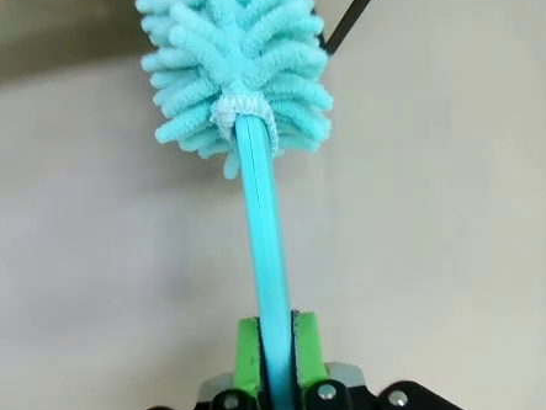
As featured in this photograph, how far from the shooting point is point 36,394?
0.212 m

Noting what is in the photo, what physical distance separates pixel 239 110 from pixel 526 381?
33.4cm

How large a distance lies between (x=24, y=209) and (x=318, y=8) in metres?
0.242

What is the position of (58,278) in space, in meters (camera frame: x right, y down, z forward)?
(-0.119, 0.042, 0.227)

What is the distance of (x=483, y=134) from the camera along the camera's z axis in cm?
33.2

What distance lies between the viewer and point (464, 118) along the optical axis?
32.7cm

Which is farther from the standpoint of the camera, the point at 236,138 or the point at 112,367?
the point at 112,367

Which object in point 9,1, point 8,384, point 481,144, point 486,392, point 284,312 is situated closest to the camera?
point 284,312

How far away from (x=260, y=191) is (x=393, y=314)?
0.606ft

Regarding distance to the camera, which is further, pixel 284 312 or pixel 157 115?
pixel 157 115

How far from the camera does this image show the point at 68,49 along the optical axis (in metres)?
0.250

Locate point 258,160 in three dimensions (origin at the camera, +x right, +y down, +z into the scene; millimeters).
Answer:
(-4, -14, 138)

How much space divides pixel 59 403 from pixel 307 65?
218 millimetres

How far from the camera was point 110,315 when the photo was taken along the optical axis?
233mm

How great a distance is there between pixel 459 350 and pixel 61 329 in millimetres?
265

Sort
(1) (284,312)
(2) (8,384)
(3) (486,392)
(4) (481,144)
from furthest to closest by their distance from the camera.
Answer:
(4) (481,144)
(3) (486,392)
(2) (8,384)
(1) (284,312)

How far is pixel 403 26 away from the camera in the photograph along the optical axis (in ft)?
1.071

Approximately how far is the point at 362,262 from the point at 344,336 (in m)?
0.048

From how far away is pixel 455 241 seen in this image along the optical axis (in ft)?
1.004

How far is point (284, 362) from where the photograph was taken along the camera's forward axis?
0.416 ft

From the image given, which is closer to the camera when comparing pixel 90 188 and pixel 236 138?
pixel 236 138

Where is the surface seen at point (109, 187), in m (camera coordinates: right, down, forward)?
(-0.094, -0.010, 0.244)

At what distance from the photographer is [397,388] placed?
9.9 cm
